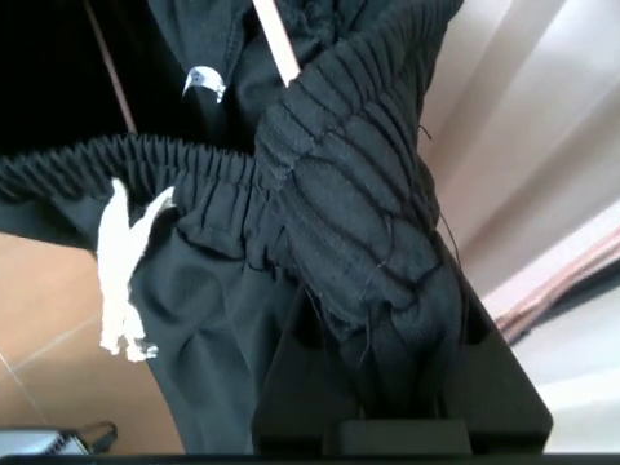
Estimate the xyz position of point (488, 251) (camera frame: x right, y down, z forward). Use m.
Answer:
(0.359, 0.037, 0.803)

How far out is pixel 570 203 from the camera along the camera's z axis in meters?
0.599

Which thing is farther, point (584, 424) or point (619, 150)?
point (584, 424)

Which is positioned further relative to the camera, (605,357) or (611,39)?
(605,357)

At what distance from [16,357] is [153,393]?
0.356 meters

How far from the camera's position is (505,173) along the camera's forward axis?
67.9 centimetres

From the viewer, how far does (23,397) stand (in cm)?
106.8

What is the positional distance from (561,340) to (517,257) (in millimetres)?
202

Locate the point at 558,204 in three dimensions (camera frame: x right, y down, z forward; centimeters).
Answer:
(39.0, -4.4, 61.8)

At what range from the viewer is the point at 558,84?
523 millimetres

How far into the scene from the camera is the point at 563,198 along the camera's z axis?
60.5 centimetres

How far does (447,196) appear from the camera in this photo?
0.830 m

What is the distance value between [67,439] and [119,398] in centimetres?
24.1

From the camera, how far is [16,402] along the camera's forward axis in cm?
106.0

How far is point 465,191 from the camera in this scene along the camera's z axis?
0.770 m

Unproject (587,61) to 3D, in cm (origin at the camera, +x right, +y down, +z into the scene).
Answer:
(34.3, -21.2, 48.1)

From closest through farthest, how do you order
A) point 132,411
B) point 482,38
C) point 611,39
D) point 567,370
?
1. point 611,39
2. point 482,38
3. point 567,370
4. point 132,411

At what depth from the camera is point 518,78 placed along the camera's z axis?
557 mm

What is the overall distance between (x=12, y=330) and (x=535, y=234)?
4.200 feet

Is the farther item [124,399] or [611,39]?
[124,399]

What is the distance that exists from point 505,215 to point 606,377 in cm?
37.3

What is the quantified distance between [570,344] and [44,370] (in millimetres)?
1241

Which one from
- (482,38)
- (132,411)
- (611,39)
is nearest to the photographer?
(611,39)
